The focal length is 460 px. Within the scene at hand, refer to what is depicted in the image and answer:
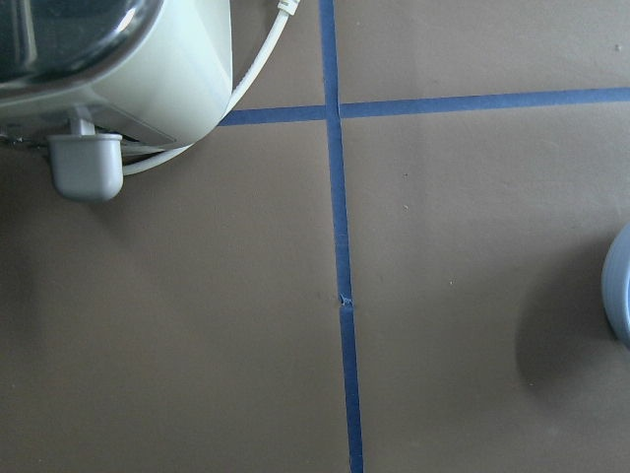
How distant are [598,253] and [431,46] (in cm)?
19.2

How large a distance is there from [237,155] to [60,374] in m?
0.197

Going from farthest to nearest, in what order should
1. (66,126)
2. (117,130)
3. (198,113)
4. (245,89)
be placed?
(245,89), (198,113), (117,130), (66,126)

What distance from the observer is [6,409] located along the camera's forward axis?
31.9 centimetres

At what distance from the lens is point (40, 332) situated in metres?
0.317

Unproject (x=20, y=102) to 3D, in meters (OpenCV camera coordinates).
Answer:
(-0.093, -0.043, 0.143)

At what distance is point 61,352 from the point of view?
31.9 centimetres

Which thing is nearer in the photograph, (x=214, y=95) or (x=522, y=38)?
(x=214, y=95)

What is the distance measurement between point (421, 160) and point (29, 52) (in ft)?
0.808

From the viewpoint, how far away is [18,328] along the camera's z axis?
12.43 inches

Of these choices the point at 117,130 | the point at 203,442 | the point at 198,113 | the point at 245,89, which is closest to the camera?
the point at 117,130

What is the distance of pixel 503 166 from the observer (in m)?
0.325

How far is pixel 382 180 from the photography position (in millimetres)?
321

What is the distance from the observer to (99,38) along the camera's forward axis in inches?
5.31

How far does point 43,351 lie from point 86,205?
10.6cm

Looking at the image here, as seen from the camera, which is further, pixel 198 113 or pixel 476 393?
pixel 476 393

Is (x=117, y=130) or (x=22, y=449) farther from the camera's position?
(x=22, y=449)

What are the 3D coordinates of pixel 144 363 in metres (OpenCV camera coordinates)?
(-0.120, 0.087, 0.322)

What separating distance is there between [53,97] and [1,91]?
1.4cm

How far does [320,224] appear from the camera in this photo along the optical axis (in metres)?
0.321

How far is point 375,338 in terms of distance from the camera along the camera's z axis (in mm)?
330

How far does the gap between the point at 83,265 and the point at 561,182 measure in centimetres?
34.2

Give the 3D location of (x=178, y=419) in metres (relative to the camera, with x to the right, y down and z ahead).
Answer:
(-0.098, 0.128, 0.327)
